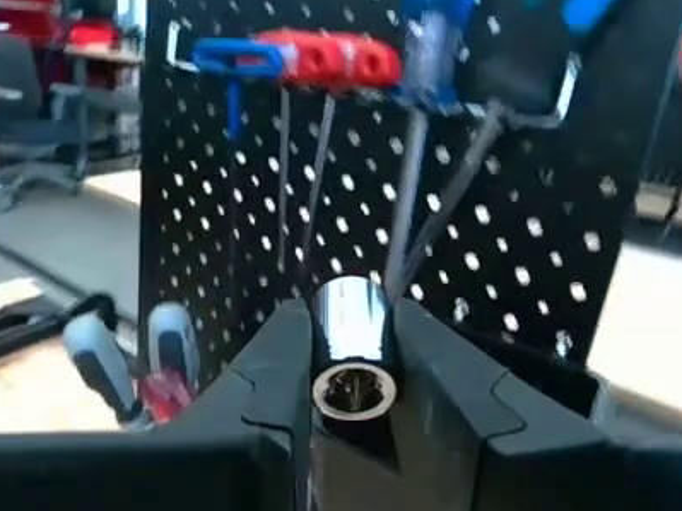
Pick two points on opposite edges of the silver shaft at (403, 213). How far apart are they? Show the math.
True size ≈ 9.5 cm
Endpoints: (391, 287), (420, 111)
Apparent size = sqrt((420 - 391)^2 + (287 - 111)^2) = 178 px
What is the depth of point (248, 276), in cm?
36.7
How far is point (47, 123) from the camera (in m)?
3.69
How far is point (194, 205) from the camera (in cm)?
37.9
